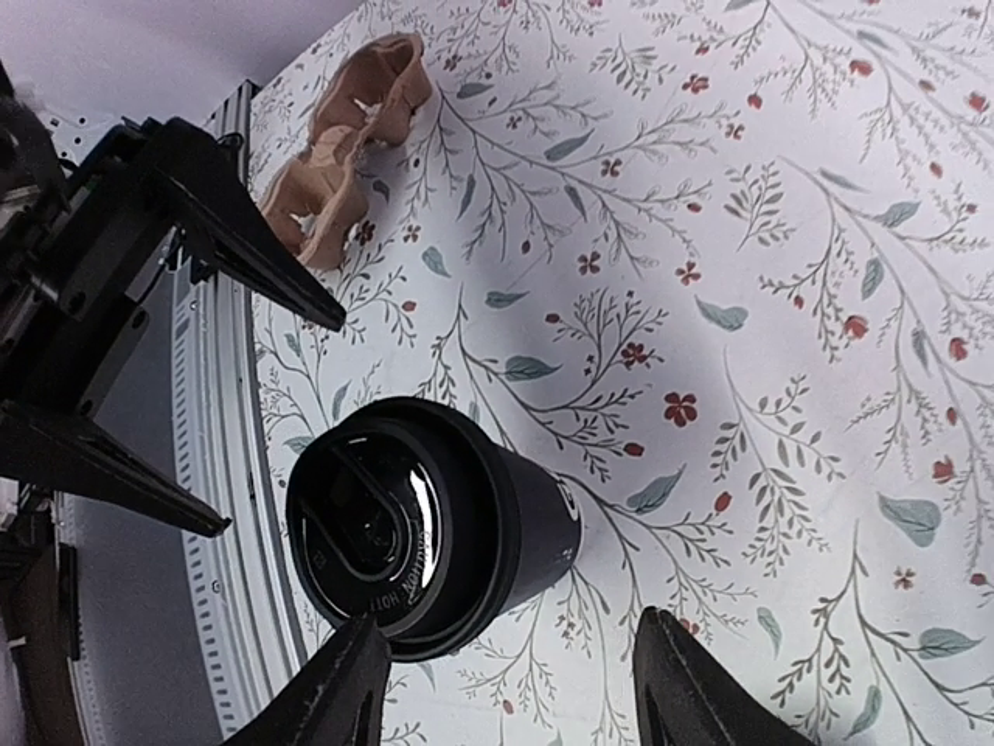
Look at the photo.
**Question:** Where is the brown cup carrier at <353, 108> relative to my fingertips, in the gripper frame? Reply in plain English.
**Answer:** In the end effector's own frame, reaching the brown cup carrier at <353, 108> takes a move of 12.1 cm left, 11.7 cm up and 38.8 cm forward.

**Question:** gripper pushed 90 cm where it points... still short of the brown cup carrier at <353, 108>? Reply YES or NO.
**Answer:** NO.

